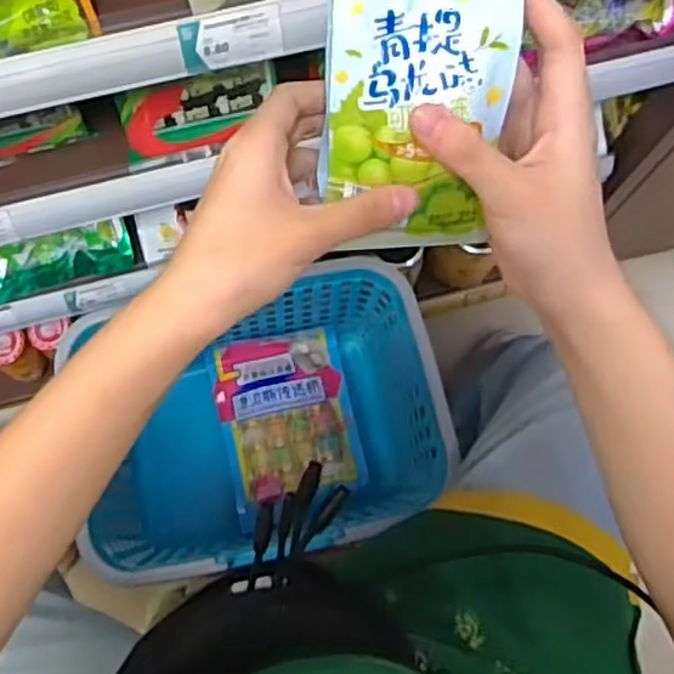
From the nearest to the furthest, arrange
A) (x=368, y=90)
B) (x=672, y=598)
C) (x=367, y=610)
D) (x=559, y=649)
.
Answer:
(x=368, y=90), (x=672, y=598), (x=367, y=610), (x=559, y=649)

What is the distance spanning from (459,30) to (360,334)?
69.2cm

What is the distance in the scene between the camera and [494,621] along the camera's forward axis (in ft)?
2.11

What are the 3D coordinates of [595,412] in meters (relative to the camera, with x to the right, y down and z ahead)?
(0.123, 0.034, 0.403)

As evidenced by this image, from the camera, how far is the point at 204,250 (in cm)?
34.3

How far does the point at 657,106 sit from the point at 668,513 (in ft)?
1.96

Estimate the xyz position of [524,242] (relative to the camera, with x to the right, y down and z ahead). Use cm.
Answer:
(8.2, -4.4, 36.2)

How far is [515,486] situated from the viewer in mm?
741

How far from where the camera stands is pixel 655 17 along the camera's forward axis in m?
0.71

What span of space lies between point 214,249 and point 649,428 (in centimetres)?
22.2

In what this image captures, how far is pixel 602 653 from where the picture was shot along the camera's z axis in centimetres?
67.4

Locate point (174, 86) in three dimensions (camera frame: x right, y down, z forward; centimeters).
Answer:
(-13.9, -21.3, 64.4)

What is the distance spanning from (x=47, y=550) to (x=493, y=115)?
0.29 metres

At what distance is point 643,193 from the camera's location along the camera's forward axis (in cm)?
128.8

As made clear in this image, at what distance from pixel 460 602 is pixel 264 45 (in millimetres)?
441

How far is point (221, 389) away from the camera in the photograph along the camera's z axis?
99.6 centimetres

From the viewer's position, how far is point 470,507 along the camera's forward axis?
734 millimetres

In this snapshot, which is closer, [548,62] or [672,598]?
[548,62]

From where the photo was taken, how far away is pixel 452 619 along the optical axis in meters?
0.63

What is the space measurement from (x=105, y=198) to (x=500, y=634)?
48.8 cm

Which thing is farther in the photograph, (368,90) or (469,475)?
(469,475)

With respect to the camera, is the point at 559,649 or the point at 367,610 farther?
the point at 559,649

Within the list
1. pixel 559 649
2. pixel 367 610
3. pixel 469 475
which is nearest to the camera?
pixel 367 610
